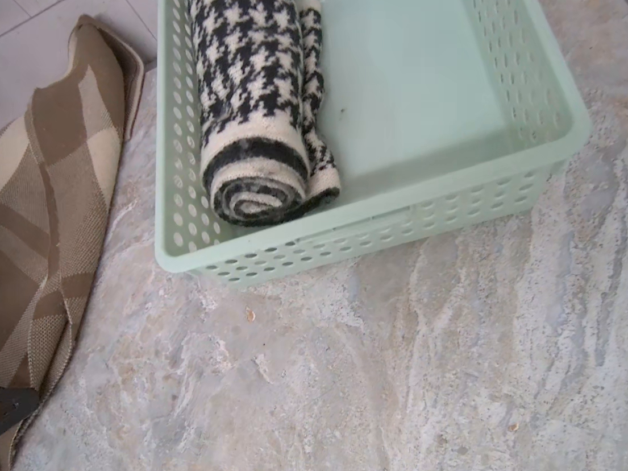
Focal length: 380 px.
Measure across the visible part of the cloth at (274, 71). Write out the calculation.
Physical size ≈ 10.1 cm
Edge pixels: (198, 80), (317, 66)
Size in the image = √((317 - 198)² + (80 - 66)²) = 120 px
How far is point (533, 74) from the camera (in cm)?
22.8
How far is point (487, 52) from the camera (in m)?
0.300
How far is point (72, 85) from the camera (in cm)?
42.6
